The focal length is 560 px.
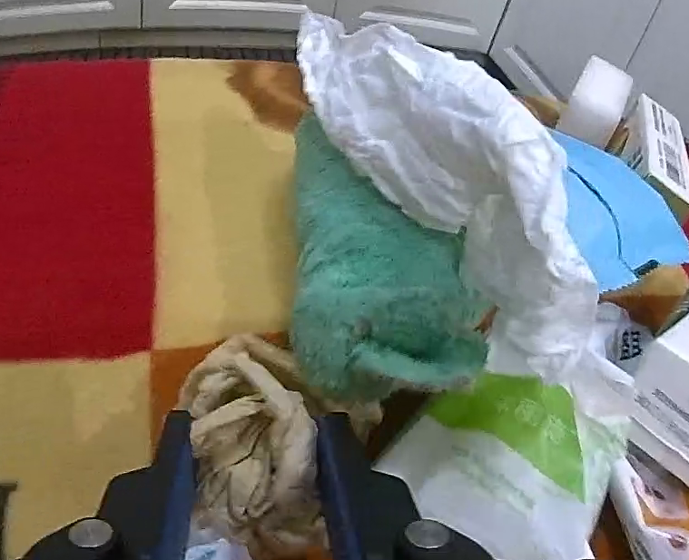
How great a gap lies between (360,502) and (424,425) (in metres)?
0.05

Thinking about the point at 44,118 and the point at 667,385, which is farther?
the point at 44,118

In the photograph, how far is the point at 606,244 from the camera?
176 millimetres

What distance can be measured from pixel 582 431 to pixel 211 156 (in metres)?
0.17

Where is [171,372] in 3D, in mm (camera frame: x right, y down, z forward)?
(-51, 27, 157)

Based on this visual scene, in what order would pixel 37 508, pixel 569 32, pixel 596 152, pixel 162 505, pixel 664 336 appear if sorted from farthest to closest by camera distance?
pixel 569 32 > pixel 596 152 > pixel 664 336 > pixel 37 508 > pixel 162 505

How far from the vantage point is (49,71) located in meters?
0.24

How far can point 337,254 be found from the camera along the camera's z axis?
137mm

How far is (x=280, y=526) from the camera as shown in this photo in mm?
111

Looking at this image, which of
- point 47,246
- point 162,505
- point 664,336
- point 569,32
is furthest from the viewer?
point 569,32

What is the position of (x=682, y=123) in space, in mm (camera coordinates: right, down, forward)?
(652, -293, 894)

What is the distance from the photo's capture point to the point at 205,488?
11.0 centimetres

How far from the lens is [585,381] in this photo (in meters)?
0.14

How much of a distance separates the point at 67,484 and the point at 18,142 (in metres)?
0.15

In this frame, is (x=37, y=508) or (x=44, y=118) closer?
(x=37, y=508)

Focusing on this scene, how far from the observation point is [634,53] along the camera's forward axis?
976mm

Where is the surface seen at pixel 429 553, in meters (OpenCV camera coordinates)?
(0.013, 0.038, 0.073)

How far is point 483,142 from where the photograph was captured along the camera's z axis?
0.12 m

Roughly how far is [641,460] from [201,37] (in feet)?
4.27

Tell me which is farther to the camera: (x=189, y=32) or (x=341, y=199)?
(x=189, y=32)

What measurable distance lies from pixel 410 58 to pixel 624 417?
11.5cm

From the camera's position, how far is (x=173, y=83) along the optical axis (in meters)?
0.25

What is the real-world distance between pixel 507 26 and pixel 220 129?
1.38 m
